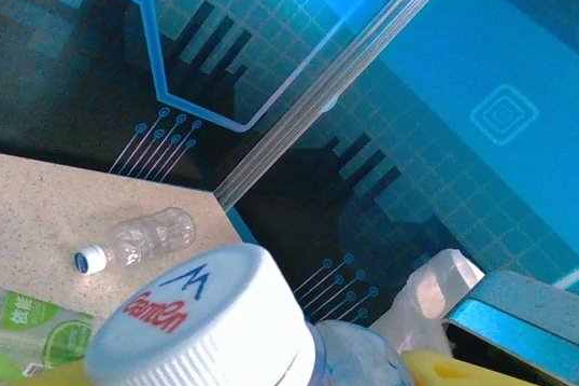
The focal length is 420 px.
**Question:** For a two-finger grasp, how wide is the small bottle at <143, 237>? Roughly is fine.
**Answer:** That'd be about 2 in.

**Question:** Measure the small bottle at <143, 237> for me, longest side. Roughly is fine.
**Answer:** Best guess, 6 in.

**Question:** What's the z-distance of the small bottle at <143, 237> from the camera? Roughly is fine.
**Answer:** It's 20 in away.

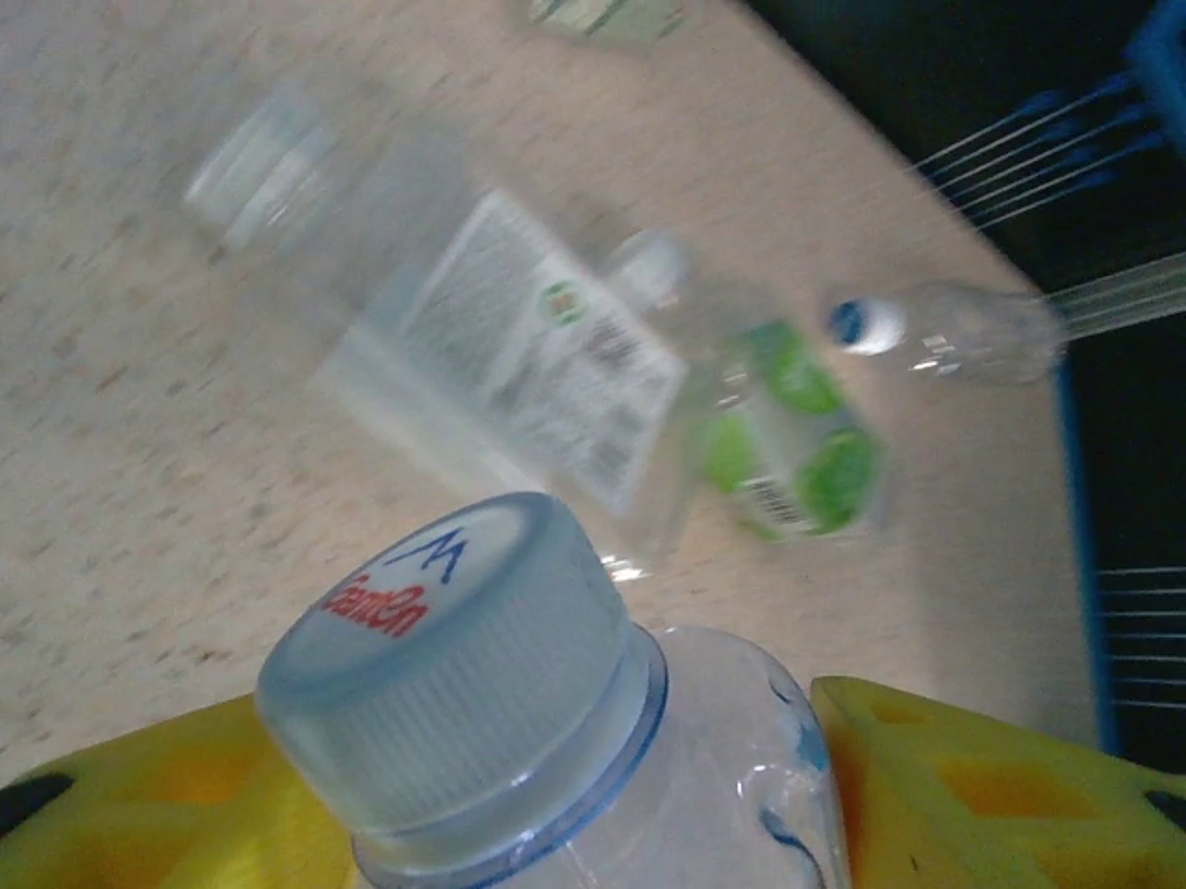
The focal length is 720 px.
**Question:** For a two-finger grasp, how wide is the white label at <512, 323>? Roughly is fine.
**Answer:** That'd be about 3 in.

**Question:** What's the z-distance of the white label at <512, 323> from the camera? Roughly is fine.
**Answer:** It's 8 in away.

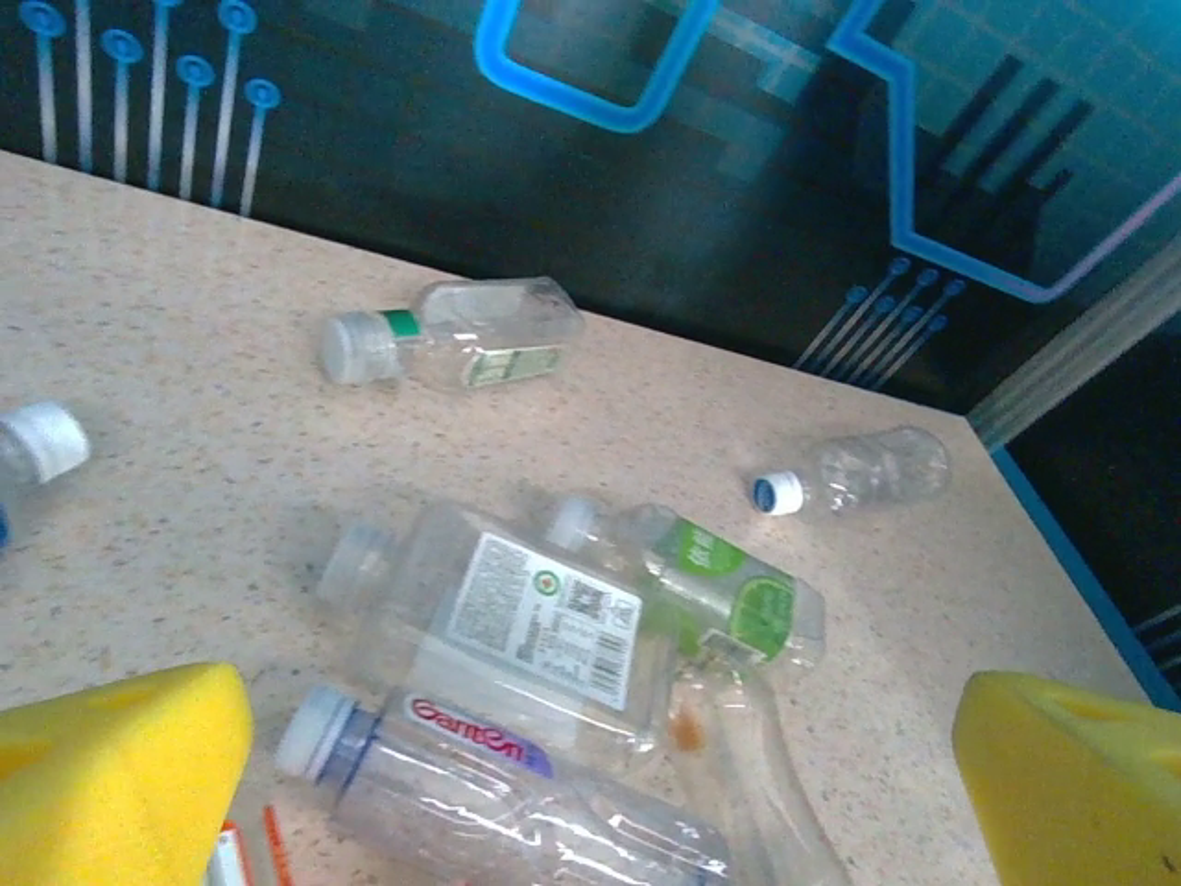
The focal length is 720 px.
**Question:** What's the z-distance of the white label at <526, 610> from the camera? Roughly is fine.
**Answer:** It's 13 in away.

